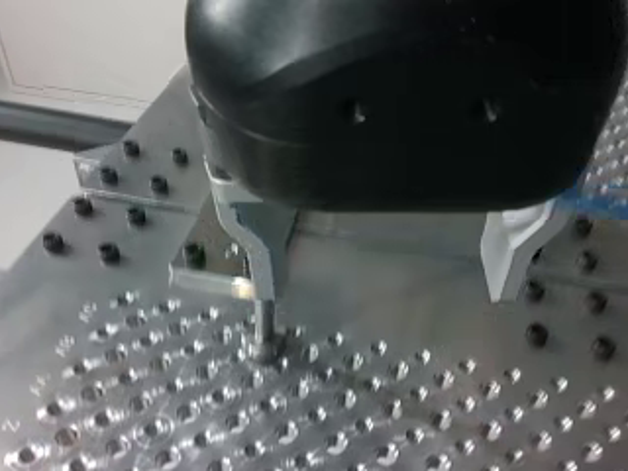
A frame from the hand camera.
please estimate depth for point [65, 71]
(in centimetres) 180.1 cm
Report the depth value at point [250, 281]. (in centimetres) 29.0 cm
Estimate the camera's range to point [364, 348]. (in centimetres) 26.9 cm
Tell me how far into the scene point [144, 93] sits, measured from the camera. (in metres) 1.789 m
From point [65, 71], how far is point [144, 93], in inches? 9.4 in
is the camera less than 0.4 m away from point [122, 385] yes
